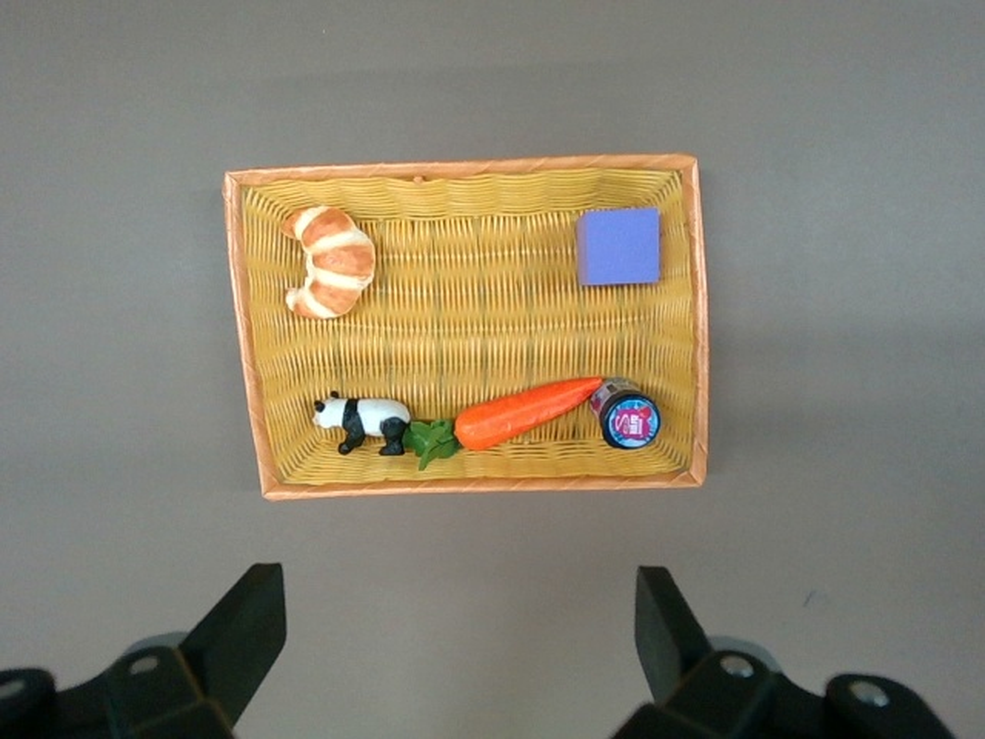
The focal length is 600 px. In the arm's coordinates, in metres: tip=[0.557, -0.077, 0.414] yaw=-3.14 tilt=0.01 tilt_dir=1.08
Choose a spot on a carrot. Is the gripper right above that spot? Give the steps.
Carrot: at (500, 419)
Going straight down, the gripper lands at: (490, 398)
Error right in the image ≈ 0.010 m
Error up in the image ≈ -0.017 m
Image right, in the arm's axes = (cos(yaw), sin(yaw)) = (cos(-3.14), sin(-3.14)) = (-1.000, -0.002)
Image up, in the arm's axes = (-sin(yaw), cos(yaw)) = (0.002, -1.000)
Move = error right × image right + error up × image up = 0.010 × (-1.000, -0.002) + (-0.017) × (0.002, -1.000) = (-0.010, 0.017) m
New position = tip + move = (0.557, -0.077) + (-0.010, 0.017) = (0.547, -0.060) m
Distance to move = √((-0.010)² + 0.017²) = 0.01972 m
Lined up (within 0.02 m)? 0.01972 < 0.02, so yes
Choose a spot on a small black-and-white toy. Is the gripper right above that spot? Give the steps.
Small black-and-white toy: at (363, 416)
Going straight down, the gripper lands at: (490, 398)
Error right in the image ≈ -0.117 m
Error up in the image ≈ -0.012 m
Image right, in the arm's axes = (cos(yaw), sin(yaw)) = (cos(-3.14), sin(-3.14)) = (-1.000, -0.002)
Image up, in the arm's axes = (-sin(yaw), cos(yaw)) = (0.002, -1.000)
Move = error right × image right + error up × image up = -0.117 × (-1.000, -0.002) + (-0.012) × (0.002, -1.000) = (0.117, 0.012) m
New position = tip + move = (0.557, -0.077) + (0.117, 0.012) = (0.674, -0.065) m
Distance to move = √(0.117² + 0.012²) = 0.118 m
Lined up (within 0.02 m)? 0.118 ≥ 0.02, so no
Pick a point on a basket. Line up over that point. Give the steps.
Basket: at (473, 314)
Going straight down, the gripper lands at: (490, 398)
Error right in the image ≈ -0.015 m
Error up in the image ≈ 0.080 m
Image right, in the arm's axes = (cos(yaw), sin(yaw)) = (cos(-3.14), sin(-3.14)) = (-1.000, -0.002)
Image up, in the arm's axes = (-sin(yaw), cos(yaw)) = (0.002, -1.000)
Move = error right × image right + error up × image up = -0.015 × (-1.000, -0.002) + 0.080 × (0.002, -1.000) = (0.015, -0.080) m
New position = tip + move = (0.557, -0.077) + (0.015, -0.080) = (0.572, -0.157) m
Distance to move = √(0.015² + (-0.080)²) = 0.081 m
Lined up to begin with (within 0.02 m)? 0.081 ≥ 0.02, so no
